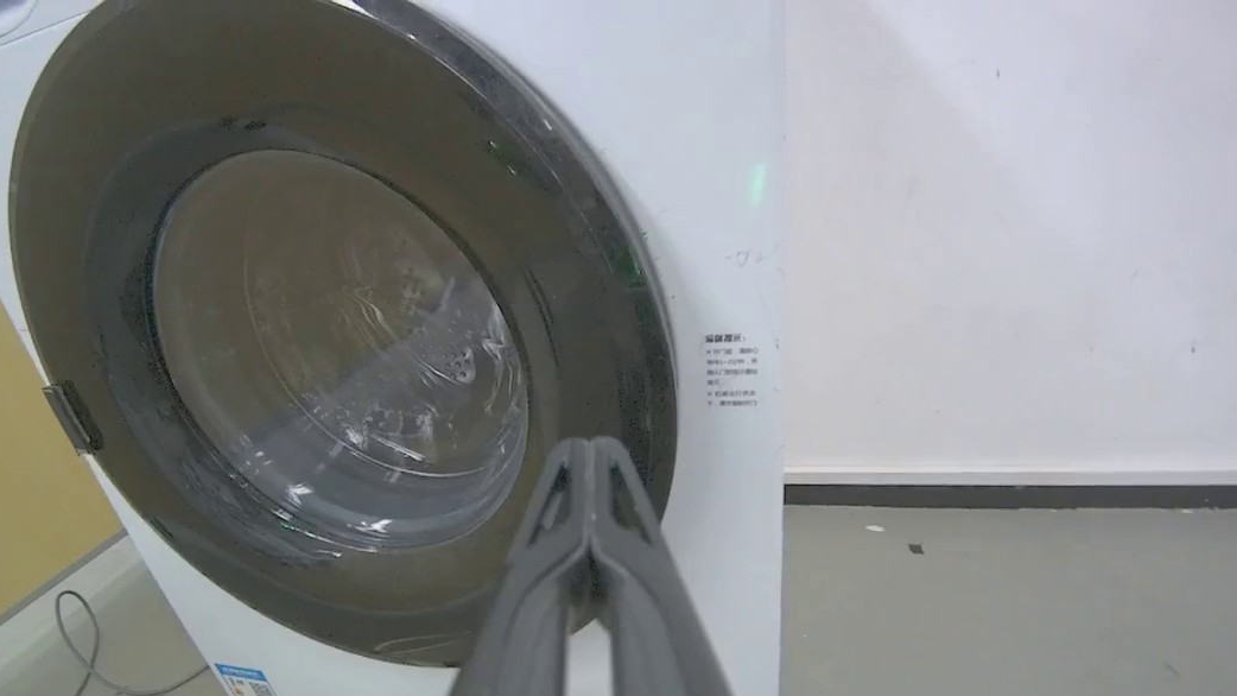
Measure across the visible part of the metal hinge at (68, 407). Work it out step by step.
True size ≈ 5.9 cm
Endpoints: (54, 383), (93, 451)
Size in pixels = √((93 − 54)² + (451 − 383)²) = 78 px
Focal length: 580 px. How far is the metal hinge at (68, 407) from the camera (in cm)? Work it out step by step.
Depth = focal length × true size ÷ size in pixels = 580 × 5.9 ÷ 78 = 43.9 cm
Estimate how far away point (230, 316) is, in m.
0.448
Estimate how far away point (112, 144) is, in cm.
33.4
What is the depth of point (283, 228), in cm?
39.7
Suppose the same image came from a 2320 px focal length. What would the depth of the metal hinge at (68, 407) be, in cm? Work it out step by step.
Depth = focal length × true size ÷ size in pixels = 2320 × 5.9 ÷ 78 = 175.5 cm
